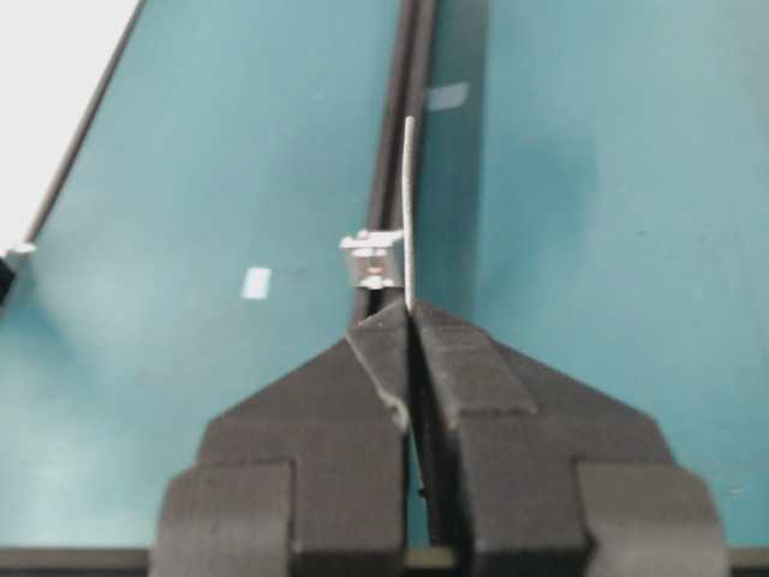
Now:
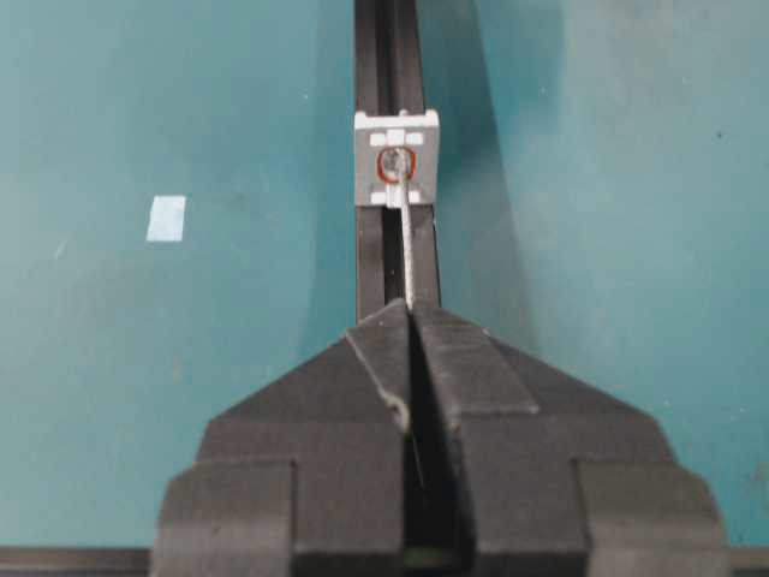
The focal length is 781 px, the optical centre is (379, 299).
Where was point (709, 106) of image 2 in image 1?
[639, 208]
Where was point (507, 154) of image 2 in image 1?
[483, 243]
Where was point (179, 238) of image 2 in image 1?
[264, 296]
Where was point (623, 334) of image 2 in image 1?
hidden
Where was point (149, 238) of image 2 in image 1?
[242, 296]
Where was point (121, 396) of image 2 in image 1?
[218, 395]
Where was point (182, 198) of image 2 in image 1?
[267, 269]
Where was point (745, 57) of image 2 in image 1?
[677, 169]
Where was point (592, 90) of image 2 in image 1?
[555, 195]
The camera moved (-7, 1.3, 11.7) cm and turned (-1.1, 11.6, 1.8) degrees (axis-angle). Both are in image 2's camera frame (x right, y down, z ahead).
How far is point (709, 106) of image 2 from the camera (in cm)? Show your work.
Same point in image 1: (639, 208)
Lens distortion: small
Without the rotation = (639, 208) rotated by (1.1, -11.6, -1.8) degrees = (470, 192)
Disparity in x = 470 - 709 = -239 px
Pixels from centre = 470 - 379 = 91 px
Depth = (focal length * move right - pixels from centre * move ahead) / disparity = (781 * (-7) - 91 * 11.7) / (-239) = (-5467 - 1064.7) / (-239) = -6531.7 / (-239) = 27.3 cm
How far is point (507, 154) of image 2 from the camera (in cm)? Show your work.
Same point in image 1: (483, 243)
Lens distortion: small
Without the rotation = (483, 243) rotated by (1.1, -11.6, -1.8) degrees = (322, 228)
Disparity in x = 322 - 507 = -185 px
Pixels from centre = 322 - 379 = -57 px
Depth = (focal length * move right - pixels from centre * move ahead) / disparity = (781 * (-7) - (-57) * 11.7) / (-185) = (-5467 - (-666.9)) / (-185) = -4800.1 / (-185) = 25.9 cm
